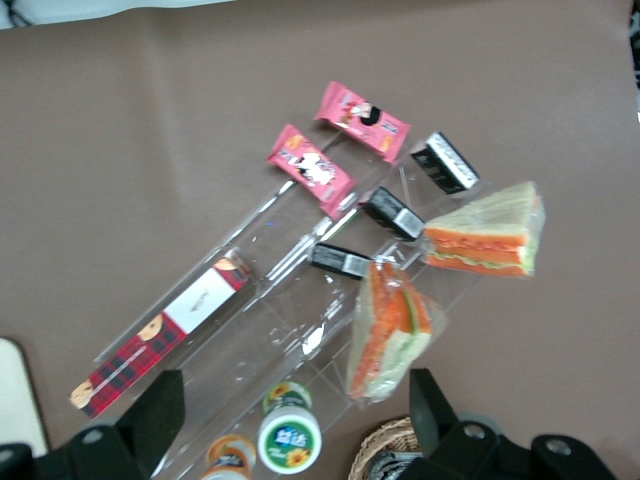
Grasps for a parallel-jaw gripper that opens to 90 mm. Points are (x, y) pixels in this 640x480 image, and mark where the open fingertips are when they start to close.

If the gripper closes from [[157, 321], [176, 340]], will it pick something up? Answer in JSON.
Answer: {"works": false, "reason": "too_narrow"}

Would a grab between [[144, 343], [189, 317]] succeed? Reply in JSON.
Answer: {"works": false, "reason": "too_narrow"}

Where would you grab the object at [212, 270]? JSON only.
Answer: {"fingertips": [[149, 312], [184, 348]]}

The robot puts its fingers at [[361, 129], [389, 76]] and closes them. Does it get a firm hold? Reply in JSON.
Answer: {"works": false, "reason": "finger_hits_object"}

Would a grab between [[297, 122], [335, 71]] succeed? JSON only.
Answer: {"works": false, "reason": "slips"}

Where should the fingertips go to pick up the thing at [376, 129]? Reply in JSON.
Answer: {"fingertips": [[336, 149], [373, 99]]}

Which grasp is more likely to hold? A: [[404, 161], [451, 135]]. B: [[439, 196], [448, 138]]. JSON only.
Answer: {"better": "A", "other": "blocked"}

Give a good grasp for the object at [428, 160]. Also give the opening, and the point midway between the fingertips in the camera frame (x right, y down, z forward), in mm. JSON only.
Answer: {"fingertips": [[424, 181], [463, 152]], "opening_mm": 62, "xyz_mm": [146, -90, 470]}

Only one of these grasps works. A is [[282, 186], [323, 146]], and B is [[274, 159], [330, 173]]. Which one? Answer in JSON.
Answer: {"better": "A", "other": "too_narrow"}

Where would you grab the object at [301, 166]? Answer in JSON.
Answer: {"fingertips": [[295, 191], [328, 154]]}

